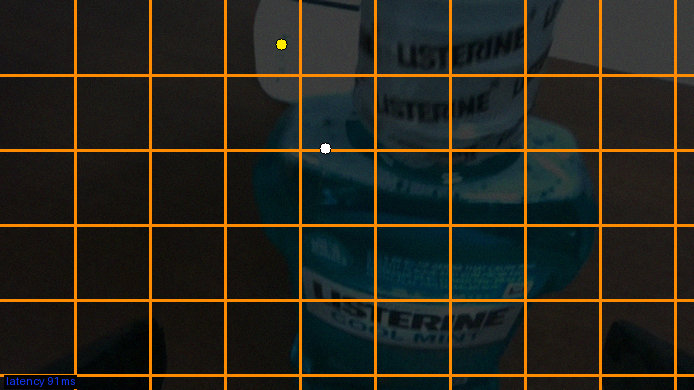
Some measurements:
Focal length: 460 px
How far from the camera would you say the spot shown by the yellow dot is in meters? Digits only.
0.285
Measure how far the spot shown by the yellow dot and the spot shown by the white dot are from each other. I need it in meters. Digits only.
0.212
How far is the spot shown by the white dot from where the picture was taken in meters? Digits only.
0.093
